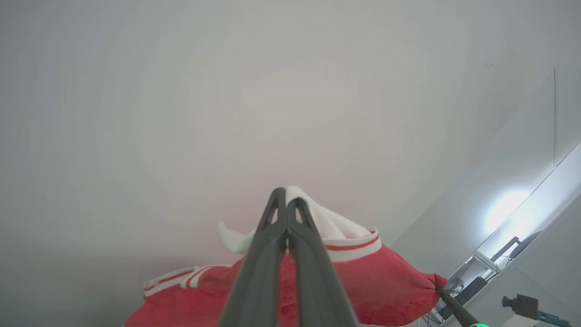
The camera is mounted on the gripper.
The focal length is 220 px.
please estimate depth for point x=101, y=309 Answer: 32.4 cm.
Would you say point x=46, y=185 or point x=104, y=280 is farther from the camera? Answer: Point x=104, y=280.
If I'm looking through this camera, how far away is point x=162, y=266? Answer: 33.3 cm.
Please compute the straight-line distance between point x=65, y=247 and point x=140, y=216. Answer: 10.0 cm.
